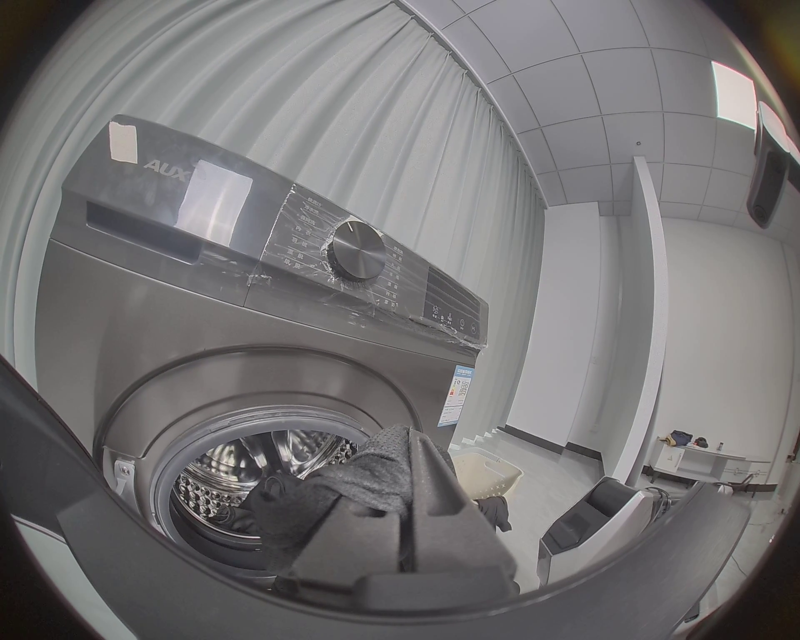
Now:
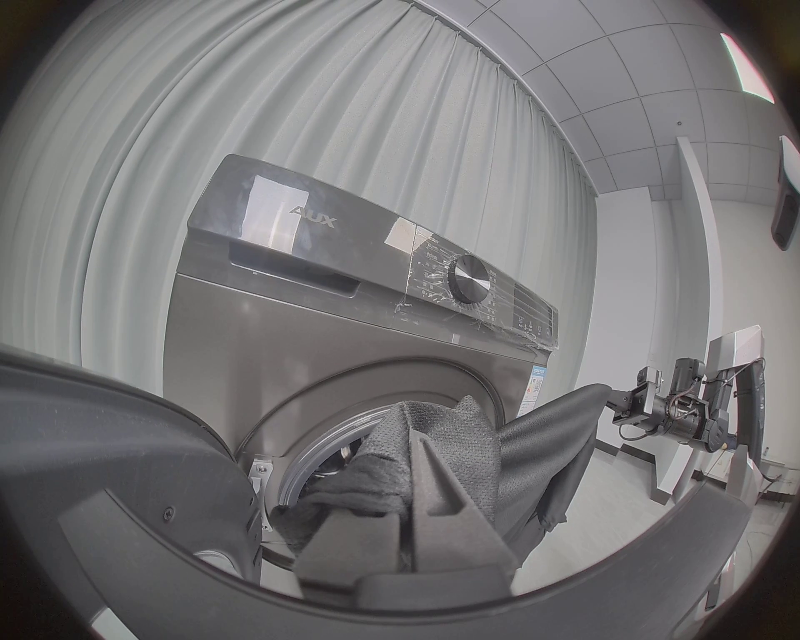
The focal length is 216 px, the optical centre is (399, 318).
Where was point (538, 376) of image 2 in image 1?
[463, 378]
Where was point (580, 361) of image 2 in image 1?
[521, 365]
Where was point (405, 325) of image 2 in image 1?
[264, 303]
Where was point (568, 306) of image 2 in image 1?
[510, 310]
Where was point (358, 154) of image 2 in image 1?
[296, 137]
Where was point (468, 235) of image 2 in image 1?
[408, 231]
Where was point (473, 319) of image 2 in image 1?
[363, 302]
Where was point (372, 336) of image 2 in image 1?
[219, 315]
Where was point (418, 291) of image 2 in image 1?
[279, 259]
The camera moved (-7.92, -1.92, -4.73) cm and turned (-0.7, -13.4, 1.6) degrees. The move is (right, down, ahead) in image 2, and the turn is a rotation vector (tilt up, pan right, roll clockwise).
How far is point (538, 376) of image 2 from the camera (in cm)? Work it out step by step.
Match in image 1: (463, 378)
Lens distortion: too large to triangulate
Depth ~ 38.2 cm
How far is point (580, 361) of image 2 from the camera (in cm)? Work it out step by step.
Match in image 1: (521, 365)
Lens distortion: too large to triangulate
Depth ~ 185.7 cm
